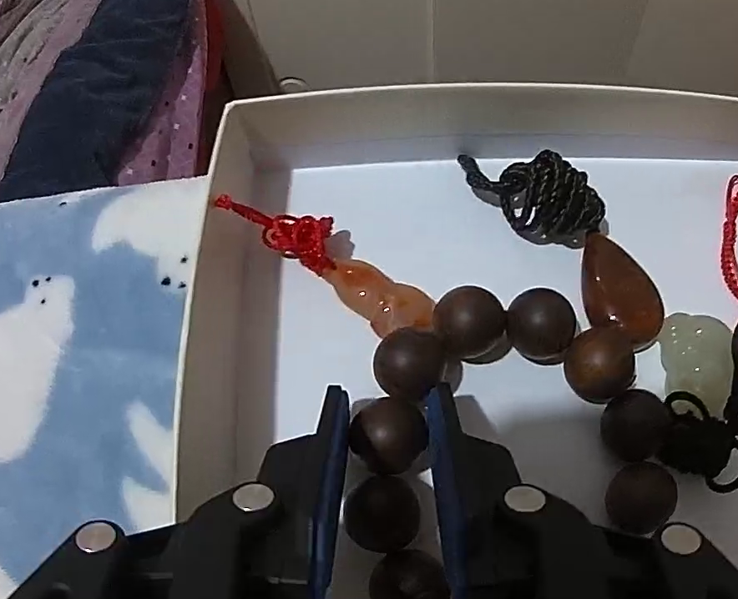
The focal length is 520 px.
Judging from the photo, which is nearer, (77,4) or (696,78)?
(77,4)

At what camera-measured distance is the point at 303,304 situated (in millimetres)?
152

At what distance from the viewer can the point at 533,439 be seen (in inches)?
5.15

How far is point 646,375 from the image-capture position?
0.135 meters

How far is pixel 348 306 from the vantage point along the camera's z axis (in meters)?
0.150

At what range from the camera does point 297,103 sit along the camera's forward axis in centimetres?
14.6

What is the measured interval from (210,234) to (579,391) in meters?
0.104

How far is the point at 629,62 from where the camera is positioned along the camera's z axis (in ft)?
2.766

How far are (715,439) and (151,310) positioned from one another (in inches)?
6.68

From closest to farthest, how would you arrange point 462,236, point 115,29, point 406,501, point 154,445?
1. point 406,501
2. point 154,445
3. point 462,236
4. point 115,29

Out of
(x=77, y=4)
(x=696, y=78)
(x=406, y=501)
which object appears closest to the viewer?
(x=406, y=501)

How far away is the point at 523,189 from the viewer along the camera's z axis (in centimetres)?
14.5

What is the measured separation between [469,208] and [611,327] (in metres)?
0.059

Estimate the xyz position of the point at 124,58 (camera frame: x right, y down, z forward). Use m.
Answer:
(-0.319, -0.306, 0.561)

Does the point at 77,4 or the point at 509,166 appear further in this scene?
the point at 77,4

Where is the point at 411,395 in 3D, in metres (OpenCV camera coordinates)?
(0.011, 0.024, 0.127)

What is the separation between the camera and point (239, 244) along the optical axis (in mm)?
146

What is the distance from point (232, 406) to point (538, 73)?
3.170ft

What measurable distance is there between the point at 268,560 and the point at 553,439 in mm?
89

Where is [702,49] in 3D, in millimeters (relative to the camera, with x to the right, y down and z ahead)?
(663, -492, 780)

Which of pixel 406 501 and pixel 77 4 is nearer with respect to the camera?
pixel 406 501

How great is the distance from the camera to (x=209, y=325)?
0.404 ft

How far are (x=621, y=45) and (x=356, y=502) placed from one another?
3.286 ft
